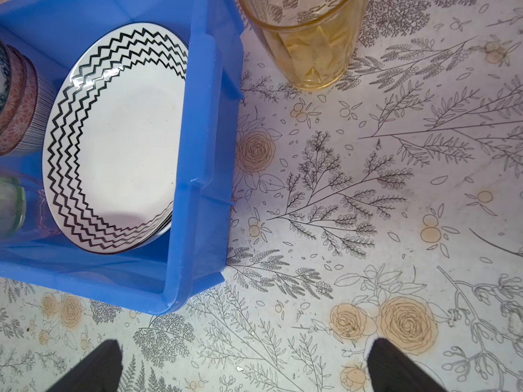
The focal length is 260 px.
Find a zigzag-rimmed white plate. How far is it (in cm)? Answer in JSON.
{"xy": [113, 133], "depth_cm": 28.7}
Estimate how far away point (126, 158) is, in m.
0.28
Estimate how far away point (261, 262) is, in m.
0.24
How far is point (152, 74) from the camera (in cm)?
26.6
